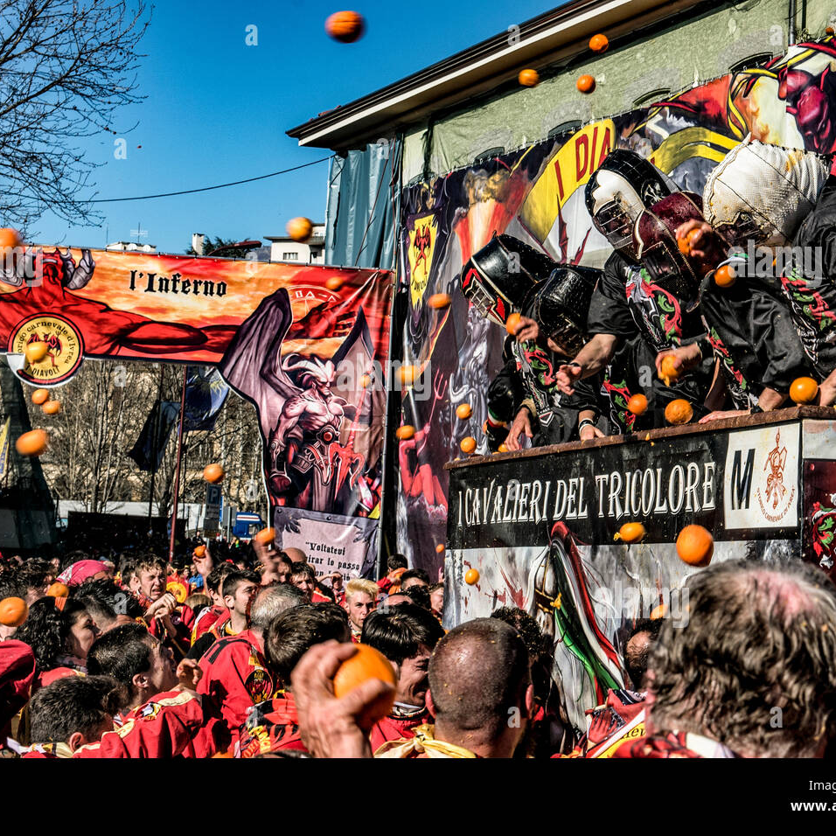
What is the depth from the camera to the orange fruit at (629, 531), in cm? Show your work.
Opposite edges: (616, 534), (645, 533)
Physical size across the line of sight ≈ 13.8 cm
Apparent size = √((645 - 616)² + (534 - 533)²) = 29 px
Focal length ≈ 1110 px
Depth = focal length · physical size / apparent size = 1110 · 13.8 / 29 = 528.2 cm
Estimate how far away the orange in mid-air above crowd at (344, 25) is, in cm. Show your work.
Opposite edges: (324, 27), (365, 27)
Physical size across the line of sight ≈ 35.6 cm
Apparent size = 365 - 324 = 41 px
Depth = focal length · physical size / apparent size = 1110 · 35.6 / 41 = 963.8 cm
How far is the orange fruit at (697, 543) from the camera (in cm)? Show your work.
Opposite edges: (694, 524), (694, 566)
Physical size across the line of sight ≈ 17.7 cm
Apparent size = 566 - 524 = 42 px
Depth = focal length · physical size / apparent size = 1110 · 17.7 / 42 = 467.8 cm
